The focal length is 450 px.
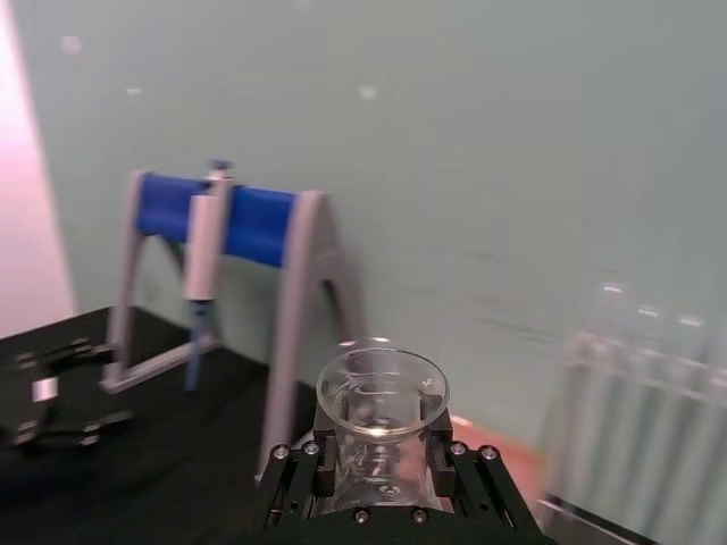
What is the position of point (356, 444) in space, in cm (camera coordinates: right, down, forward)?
(-0.2, 5.5, 14.2)

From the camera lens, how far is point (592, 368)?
0.36 m

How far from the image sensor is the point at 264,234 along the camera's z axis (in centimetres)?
41.9

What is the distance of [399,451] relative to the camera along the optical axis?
142 millimetres

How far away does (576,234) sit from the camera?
35.0cm

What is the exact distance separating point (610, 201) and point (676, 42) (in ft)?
0.35

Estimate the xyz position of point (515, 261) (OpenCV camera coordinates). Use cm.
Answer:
(13.3, -0.9, 38.6)

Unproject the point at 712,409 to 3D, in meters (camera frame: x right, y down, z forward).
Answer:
(0.255, 0.099, 0.322)

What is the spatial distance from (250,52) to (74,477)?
47.7 cm

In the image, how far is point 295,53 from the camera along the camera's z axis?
0.47 m

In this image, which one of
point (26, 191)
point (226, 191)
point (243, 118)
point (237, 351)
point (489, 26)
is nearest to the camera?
point (489, 26)

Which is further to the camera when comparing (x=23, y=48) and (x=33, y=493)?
(x=23, y=48)

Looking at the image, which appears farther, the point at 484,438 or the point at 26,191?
the point at 26,191

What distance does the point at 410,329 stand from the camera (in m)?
0.47

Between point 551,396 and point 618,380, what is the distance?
6.1cm

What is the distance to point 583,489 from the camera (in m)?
0.40

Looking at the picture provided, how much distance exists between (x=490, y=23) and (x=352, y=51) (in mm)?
136

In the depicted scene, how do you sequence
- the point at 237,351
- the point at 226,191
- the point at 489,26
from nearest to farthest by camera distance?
the point at 489,26, the point at 226,191, the point at 237,351

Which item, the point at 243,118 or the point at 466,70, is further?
the point at 243,118

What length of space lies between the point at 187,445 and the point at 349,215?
30.0 centimetres

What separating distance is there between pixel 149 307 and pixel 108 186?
8.73 inches

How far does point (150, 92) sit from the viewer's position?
0.63 meters

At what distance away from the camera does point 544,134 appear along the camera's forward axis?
1.131 ft
